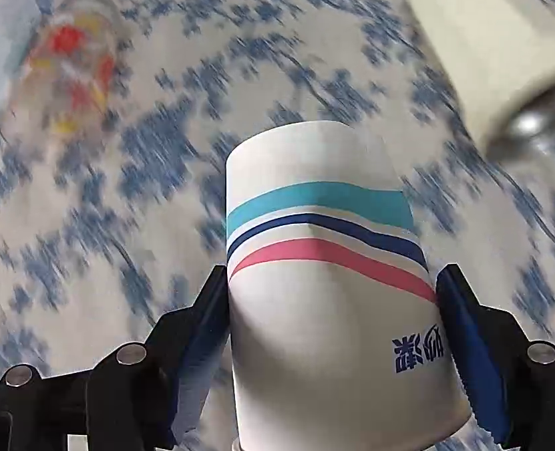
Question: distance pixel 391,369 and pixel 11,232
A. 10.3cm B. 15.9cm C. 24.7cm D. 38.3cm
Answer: C.

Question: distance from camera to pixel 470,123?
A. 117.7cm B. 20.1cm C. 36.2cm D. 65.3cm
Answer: B.

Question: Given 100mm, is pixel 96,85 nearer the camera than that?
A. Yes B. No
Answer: B.

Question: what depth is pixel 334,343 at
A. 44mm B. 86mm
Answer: B.

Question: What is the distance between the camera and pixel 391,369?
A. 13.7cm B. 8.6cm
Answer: B.

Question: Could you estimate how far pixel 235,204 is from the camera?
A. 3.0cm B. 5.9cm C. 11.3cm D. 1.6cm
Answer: C.

